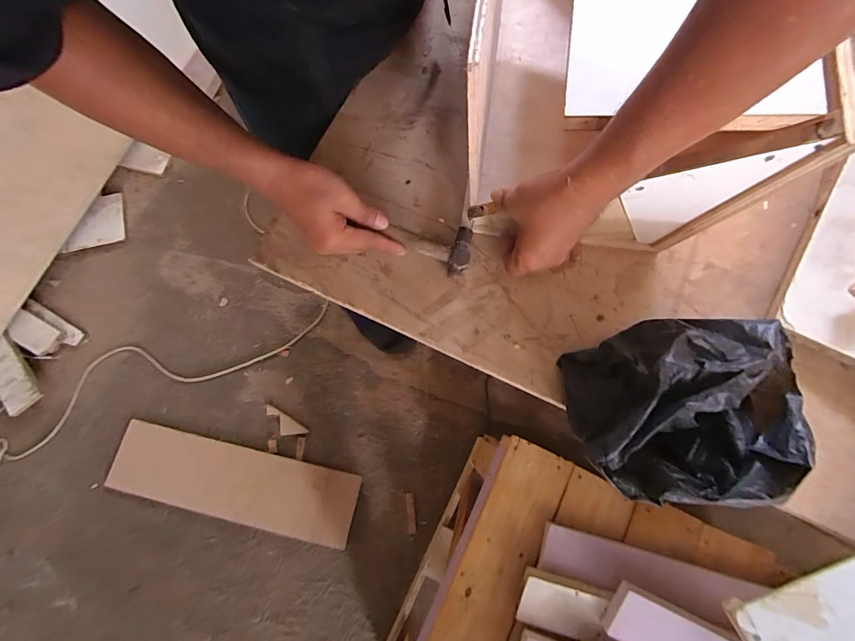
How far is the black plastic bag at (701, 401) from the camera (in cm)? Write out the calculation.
Opposite edges: (567, 418), (806, 418)
Real span ≈ 23.0 cm
Apparent span = 806 - 567 = 239 px
Focal length ≈ 380 px
Depth = focal length * real span / apparent span = 380 * 23.0 / 239 = 36.6 cm
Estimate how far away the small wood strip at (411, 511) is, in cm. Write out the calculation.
Opposite edges: (409, 492), (412, 535)
Real span ≈ 12.2 cm
Apparent span = sqrt((412 - 409)^2 + (535 - 492)^2) = 43 px
Depth = focal length * real span / apparent span = 380 * 12.2 / 43 = 107.8 cm
